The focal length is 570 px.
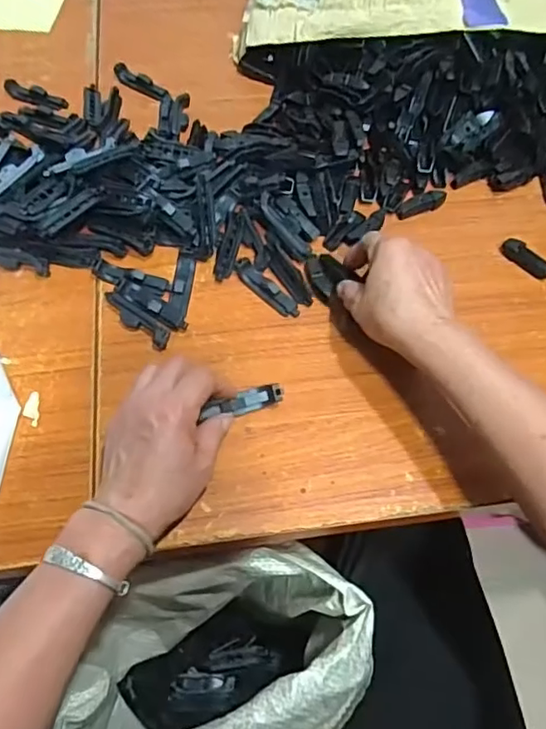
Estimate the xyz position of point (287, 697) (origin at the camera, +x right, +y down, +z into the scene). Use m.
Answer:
(0.011, 0.255, 0.434)

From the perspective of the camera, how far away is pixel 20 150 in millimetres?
577

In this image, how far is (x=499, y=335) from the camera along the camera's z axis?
1.693 ft

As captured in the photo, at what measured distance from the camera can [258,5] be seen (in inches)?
25.35

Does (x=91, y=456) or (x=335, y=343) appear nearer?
(x=91, y=456)

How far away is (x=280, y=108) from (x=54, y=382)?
393 millimetres

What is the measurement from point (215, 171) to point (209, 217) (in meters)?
0.060

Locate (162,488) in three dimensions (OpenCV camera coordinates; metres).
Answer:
(-0.074, 0.083, 0.379)

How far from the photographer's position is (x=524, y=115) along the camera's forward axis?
1.957 ft

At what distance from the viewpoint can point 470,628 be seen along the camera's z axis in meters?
0.512

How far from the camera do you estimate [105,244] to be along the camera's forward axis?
1.761 feet

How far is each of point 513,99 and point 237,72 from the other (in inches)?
12.42

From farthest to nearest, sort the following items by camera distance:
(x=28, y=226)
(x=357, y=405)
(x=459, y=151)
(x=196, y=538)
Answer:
(x=459, y=151) > (x=28, y=226) > (x=357, y=405) > (x=196, y=538)

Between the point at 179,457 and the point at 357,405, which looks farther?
the point at 357,405

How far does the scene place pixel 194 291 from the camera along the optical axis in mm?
526

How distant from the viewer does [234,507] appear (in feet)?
1.412

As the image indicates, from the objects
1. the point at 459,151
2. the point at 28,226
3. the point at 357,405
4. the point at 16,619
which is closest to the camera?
the point at 16,619

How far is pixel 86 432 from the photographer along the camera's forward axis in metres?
0.458

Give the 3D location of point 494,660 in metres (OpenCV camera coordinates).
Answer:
(0.196, 0.262, 0.502)

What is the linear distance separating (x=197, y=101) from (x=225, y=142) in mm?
82

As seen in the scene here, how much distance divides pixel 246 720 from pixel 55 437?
0.263 m

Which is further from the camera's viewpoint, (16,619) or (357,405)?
(357,405)

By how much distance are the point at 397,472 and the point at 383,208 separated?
277 millimetres
